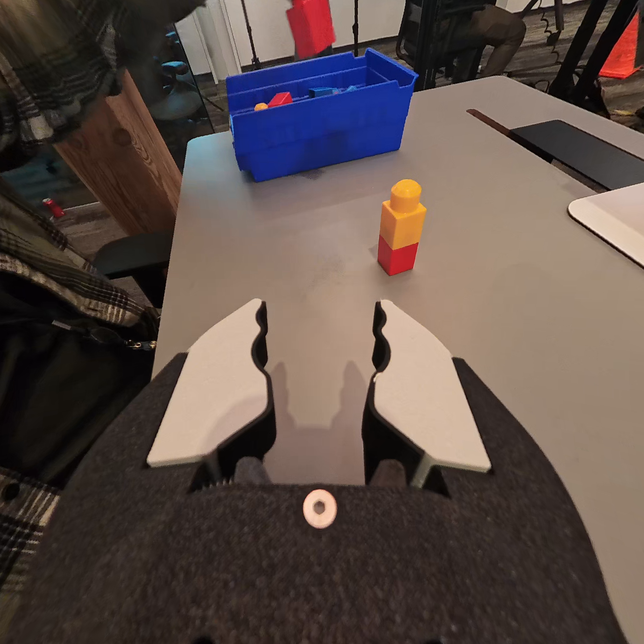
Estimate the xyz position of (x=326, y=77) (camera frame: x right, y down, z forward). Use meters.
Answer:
(0.010, -0.479, 0.530)

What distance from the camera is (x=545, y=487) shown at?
5.7cm

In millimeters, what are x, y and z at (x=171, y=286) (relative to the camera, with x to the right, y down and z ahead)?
(-188, -44, 339)

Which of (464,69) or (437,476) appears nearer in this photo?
(437,476)

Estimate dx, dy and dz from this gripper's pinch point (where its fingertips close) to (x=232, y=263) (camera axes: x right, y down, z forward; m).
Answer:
(-0.117, -0.067, 0.209)

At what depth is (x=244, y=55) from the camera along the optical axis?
3688 millimetres

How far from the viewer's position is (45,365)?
0.839 ft

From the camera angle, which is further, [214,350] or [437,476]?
[214,350]

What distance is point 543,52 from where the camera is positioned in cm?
297.3

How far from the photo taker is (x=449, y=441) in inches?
2.57

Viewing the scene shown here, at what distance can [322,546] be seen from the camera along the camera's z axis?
4.4cm

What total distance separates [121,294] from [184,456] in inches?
15.40

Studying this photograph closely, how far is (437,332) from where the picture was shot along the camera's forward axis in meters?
0.263

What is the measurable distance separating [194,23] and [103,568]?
519.3cm

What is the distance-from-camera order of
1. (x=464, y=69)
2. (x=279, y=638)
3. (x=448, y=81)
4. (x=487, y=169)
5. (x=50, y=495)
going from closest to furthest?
(x=279, y=638)
(x=50, y=495)
(x=487, y=169)
(x=464, y=69)
(x=448, y=81)

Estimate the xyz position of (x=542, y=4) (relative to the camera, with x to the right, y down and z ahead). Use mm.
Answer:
(2837, -4078, 3470)

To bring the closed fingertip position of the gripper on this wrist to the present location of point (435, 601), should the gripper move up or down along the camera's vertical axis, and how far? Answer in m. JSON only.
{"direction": "down", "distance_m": 0.050}

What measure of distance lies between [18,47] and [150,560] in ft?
1.618

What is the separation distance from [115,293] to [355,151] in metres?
0.431

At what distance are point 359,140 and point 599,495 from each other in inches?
20.28

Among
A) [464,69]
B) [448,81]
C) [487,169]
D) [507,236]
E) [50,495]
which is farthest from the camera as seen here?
[448,81]

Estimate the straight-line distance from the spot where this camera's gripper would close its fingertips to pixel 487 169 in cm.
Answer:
44.1

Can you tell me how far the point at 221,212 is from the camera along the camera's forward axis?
0.425 metres

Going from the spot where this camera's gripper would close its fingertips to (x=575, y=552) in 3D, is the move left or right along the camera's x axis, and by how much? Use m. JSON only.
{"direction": "right", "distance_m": 0.045}

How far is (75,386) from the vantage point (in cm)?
26.9

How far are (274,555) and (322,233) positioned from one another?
36.3 cm

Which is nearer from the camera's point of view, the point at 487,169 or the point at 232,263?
the point at 232,263
